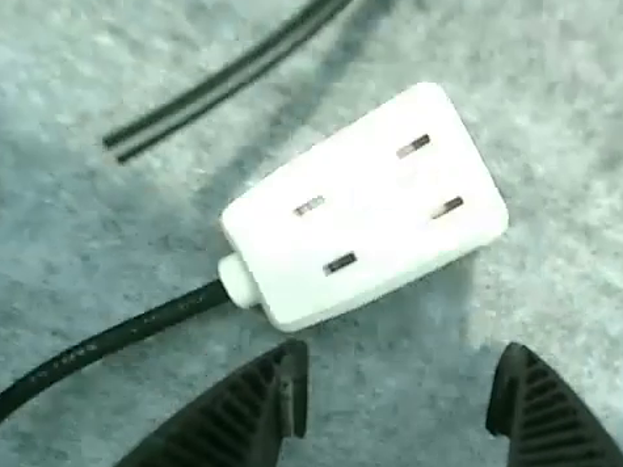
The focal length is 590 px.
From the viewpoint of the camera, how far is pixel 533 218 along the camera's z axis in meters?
0.13

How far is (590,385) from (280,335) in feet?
0.26

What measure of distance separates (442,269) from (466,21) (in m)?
0.05

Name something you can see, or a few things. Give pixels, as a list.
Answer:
- white outlet block [366,205]

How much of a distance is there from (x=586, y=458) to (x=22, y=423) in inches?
5.41

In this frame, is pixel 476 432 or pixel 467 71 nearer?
pixel 467 71

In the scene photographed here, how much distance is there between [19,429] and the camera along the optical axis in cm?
15.9

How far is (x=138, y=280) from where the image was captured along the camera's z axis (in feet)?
0.47

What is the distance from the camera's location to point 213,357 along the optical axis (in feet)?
0.48

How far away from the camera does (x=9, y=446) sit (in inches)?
6.35

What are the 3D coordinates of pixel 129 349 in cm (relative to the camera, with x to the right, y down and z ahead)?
(-4.4, 2.8, 14.7)

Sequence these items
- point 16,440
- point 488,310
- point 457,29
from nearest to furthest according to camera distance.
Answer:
point 457,29, point 488,310, point 16,440

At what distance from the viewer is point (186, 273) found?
141 mm

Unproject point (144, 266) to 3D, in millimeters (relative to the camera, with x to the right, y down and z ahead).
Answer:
(-39, 8, 141)

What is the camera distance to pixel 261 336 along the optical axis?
5.65 inches

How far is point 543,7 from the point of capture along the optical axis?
0.11 metres

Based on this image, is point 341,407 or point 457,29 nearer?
point 457,29

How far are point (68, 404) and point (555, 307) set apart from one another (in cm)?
12.3
